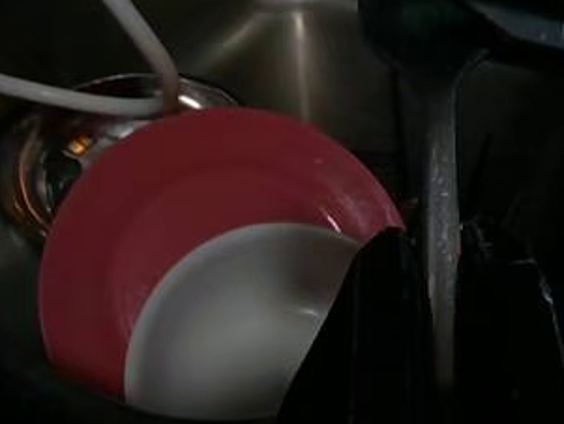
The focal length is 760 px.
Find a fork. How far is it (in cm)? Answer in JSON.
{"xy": [416, 30], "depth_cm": 9.3}
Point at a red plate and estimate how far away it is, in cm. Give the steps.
Position in the image: (195, 177)
Edges: (41, 318), (330, 141)
Apparent size = √((330 − 41)² + (318 − 141)²) = 339 px
Actual size ≈ 18.4 cm
Depth = focal length × actual size ÷ apparent size = 760 × 18.4 ÷ 339 = 41.3 cm
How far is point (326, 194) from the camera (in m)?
0.45
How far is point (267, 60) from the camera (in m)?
0.65
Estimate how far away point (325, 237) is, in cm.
43.4
